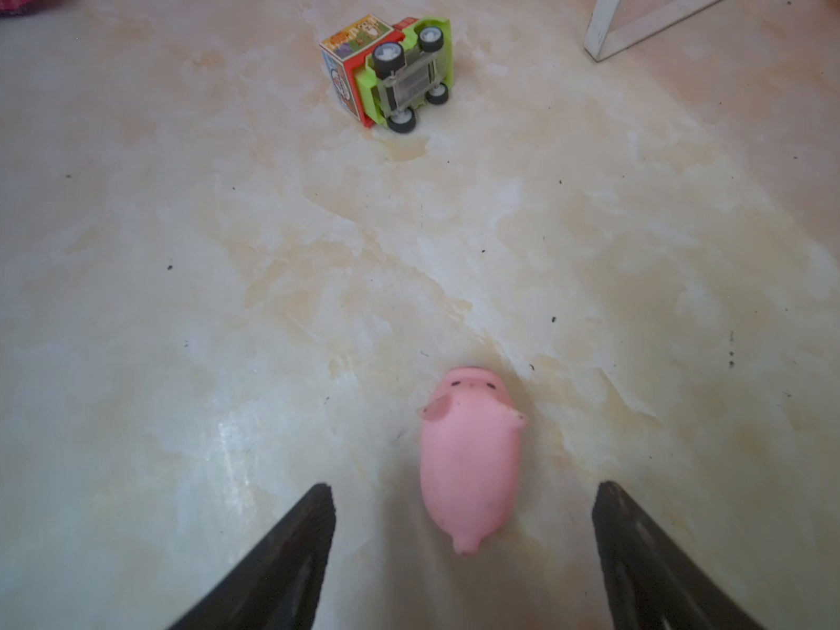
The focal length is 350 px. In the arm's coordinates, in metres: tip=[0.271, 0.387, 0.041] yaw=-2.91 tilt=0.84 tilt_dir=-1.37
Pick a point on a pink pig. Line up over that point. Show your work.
Pink pig: at (468, 458)
Where the gripper would land: (462, 503)
Gap right in the picture: about 0.002 m
Gap up in the picture: about 0.011 m
Picture right, in the arm's axes = (cos(yaw), sin(yaw)) = (cos(-2.91), sin(-2.91)) = (-0.973, -0.230)
Picture up, in the arm's axes = (-sin(yaw), cos(yaw)) = (0.230, -0.973)
Move = gap right * picture right + gap up * picture up = 0.002 * (-0.973, -0.230) + 0.011 * (0.230, -0.973) = (0.001, -0.011) m
Target = tip + move = (0.271, 0.387) + (0.001, -0.011) = (0.272, 0.376) m
Length of the move = sqrt(0.001^2 + (-0.011)^2) = 0.011 m
Lined up before moving (within 0.02 m)? 0.011 < 0.02, so yes
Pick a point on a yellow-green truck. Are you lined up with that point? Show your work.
Yellow-green truck: at (391, 72)
Where the gripper would land: (462, 503)
Gap right in the picture: about -0.032 m
Gap up in the picture: about 0.147 m
Picture right, in the arm's axes = (cos(yaw), sin(yaw)) = (cos(-2.91), sin(-2.91)) = (-0.973, -0.230)
Picture up, in the arm's axes = (-sin(yaw), cos(yaw)) = (0.230, -0.973)
Move = gap right * picture right + gap up * picture up = -0.032 * (-0.973, -0.230) + 0.147 * (0.230, -0.973) = (0.065, -0.136) m
Target = tip + move = (0.271, 0.387) + (0.065, -0.136) = (0.336, 0.251) m
Length of the move = sqrt(0.065^2 + (-0.136)^2) = 0.151 m
Lined up (within 0.02 m)? 0.151 >= 0.02, so no
